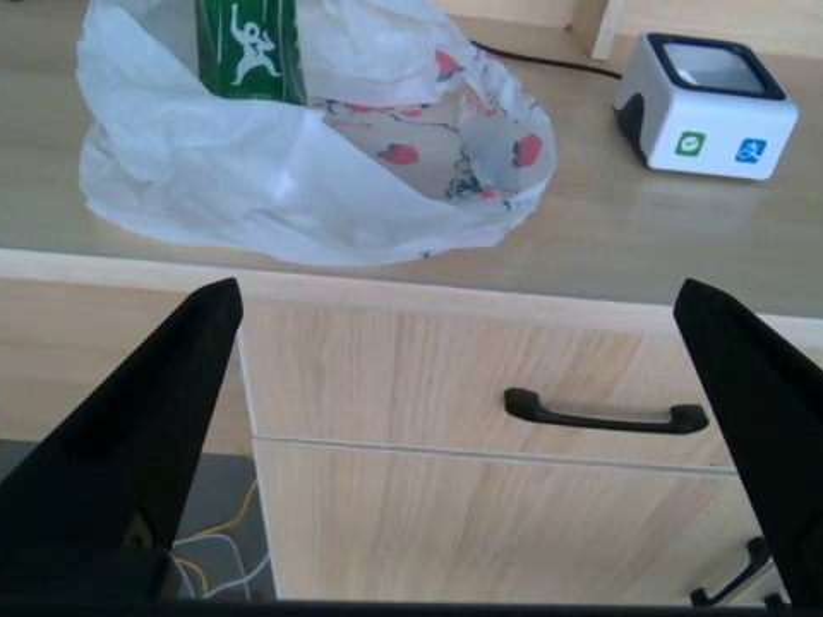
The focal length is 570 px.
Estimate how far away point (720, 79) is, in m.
0.40
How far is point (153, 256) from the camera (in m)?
0.28
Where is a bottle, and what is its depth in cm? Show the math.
Pixel: (247, 35)
Endpoints: (199, 52), (299, 52)
Apparent size = 299 - 199 = 100 px
Physical size ~ 5.8 cm
Depth = focal length * physical size / apparent size = 570 * 5.8 / 100 = 33.1 cm
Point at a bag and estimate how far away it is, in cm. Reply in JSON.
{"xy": [263, 153], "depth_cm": 21.2}
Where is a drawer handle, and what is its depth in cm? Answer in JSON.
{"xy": [686, 422], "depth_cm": 34.4}
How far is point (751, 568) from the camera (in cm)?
46.6
